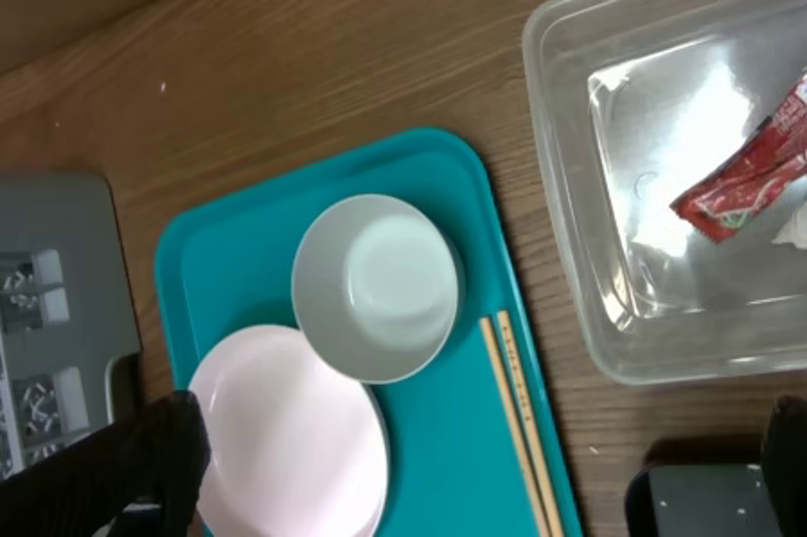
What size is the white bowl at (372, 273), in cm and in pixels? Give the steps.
Actual size ≈ 11.9 cm
Edges: (311, 225), (437, 351)
Size in pixels = √((437 - 311)² + (351 - 225)²) = 178 px
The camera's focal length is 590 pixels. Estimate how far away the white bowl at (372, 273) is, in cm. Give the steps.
Distance from the camera = focal length · actual size / size in pixels = 590 · 11.9 / 178 = 39.4 cm
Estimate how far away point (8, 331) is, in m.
0.421
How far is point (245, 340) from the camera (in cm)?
45.3
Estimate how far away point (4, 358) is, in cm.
41.3
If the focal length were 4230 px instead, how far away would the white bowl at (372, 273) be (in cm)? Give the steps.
Distance from the camera = focal length · actual size / size in pixels = 4230 · 11.9 / 178 = 282.8 cm
